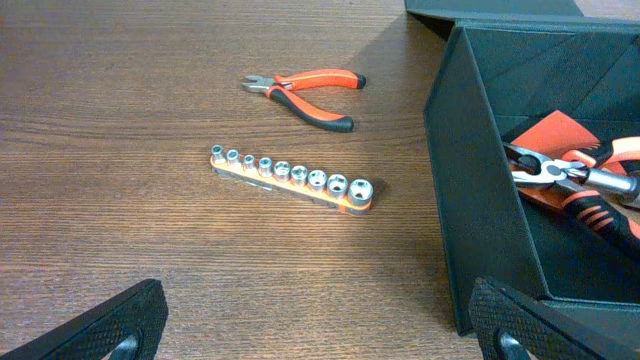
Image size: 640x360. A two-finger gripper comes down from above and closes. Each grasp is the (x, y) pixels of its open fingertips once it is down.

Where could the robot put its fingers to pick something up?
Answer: [[277, 204], [297, 163]]

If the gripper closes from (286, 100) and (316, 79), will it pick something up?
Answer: No

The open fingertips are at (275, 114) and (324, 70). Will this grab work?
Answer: Yes

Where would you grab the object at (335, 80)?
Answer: [[292, 123], [369, 80]]

